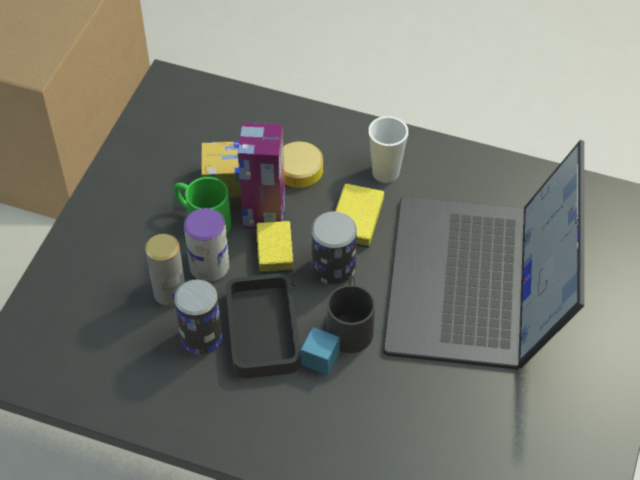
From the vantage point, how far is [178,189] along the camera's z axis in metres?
2.14

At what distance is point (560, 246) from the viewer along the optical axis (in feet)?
6.43

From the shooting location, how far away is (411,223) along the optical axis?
7.061 feet

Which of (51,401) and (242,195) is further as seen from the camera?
(242,195)

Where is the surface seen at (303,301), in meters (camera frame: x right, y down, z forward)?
(-0.027, 0.101, 2.069)

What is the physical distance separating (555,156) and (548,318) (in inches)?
63.62

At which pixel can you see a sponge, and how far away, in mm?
(274, 247), 2099 mm

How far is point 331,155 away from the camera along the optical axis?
2262 millimetres

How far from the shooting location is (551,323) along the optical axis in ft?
6.24

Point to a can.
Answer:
(302, 164)

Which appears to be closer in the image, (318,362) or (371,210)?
(318,362)

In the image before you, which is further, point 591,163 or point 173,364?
point 591,163

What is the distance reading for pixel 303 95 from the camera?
3610 mm

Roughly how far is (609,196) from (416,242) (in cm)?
36.2

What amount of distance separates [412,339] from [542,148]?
63.12 inches

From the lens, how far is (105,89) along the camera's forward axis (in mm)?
3264

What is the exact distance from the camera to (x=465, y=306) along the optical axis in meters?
2.05

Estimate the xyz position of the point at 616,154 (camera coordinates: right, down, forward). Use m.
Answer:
(0.821, -0.237, 3.472)

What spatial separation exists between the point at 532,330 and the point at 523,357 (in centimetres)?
4.5
